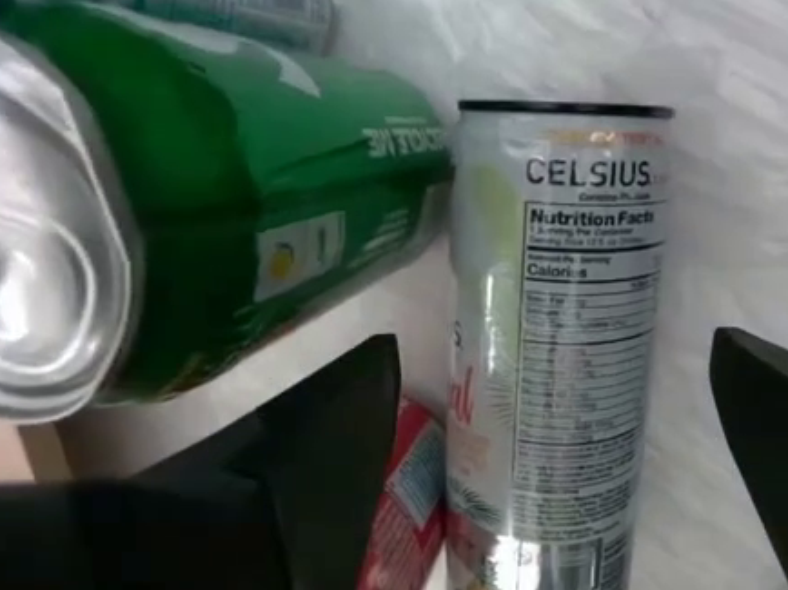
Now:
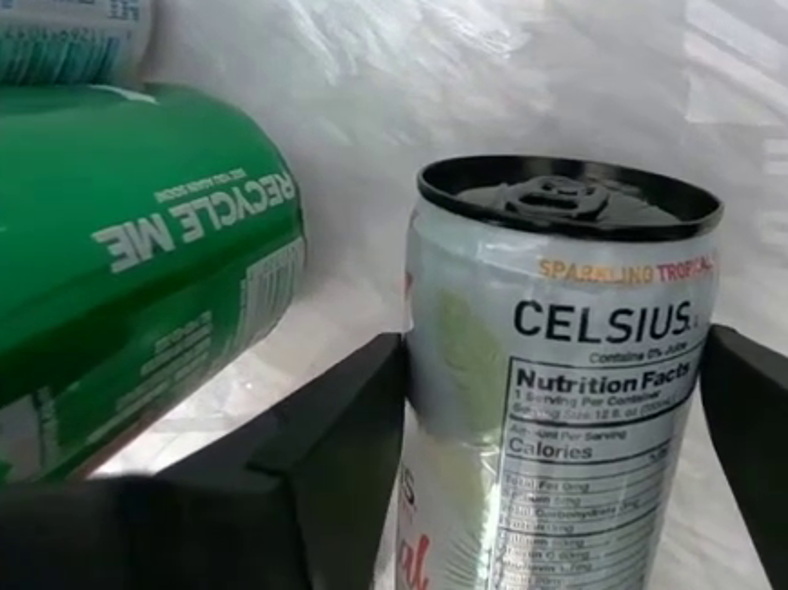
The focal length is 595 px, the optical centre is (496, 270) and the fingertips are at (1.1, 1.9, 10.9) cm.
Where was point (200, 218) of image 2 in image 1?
[406, 142]
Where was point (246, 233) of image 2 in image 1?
[426, 161]
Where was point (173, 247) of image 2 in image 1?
[395, 155]
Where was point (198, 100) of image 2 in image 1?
[384, 72]
